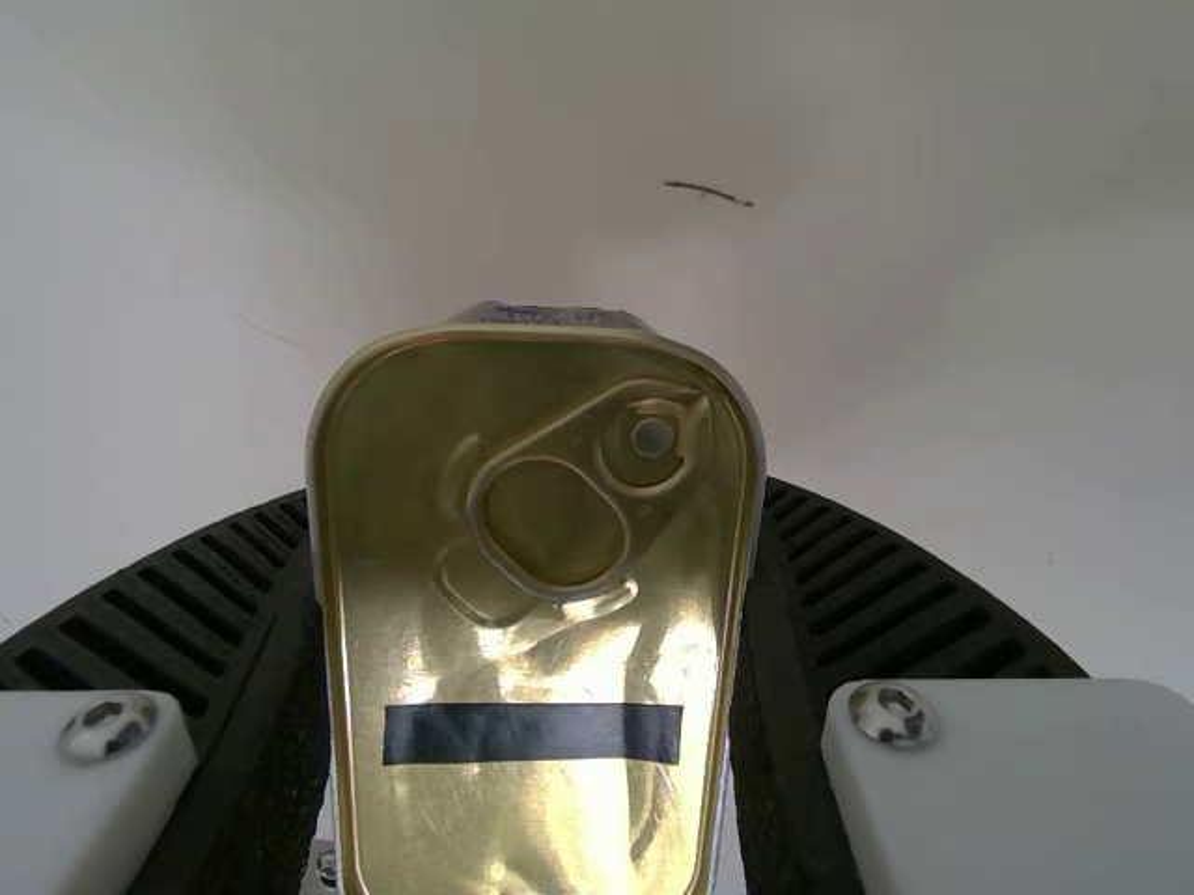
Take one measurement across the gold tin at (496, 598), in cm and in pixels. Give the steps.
Real span ≈ 5.1 cm
Opposite edges: (319, 598), (741, 598)
Apparent span = 741 − 319 = 422 px
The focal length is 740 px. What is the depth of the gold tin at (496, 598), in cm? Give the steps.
Depth = focal length × real span / apparent span = 740 × 5.1 / 422 = 8.9 cm
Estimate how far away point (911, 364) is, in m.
0.196
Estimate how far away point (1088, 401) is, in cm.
19.5
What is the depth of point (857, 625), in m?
0.080
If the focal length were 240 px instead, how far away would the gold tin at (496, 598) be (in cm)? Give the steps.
Depth = focal length × real span / apparent span = 240 × 5.1 / 422 = 2.9 cm
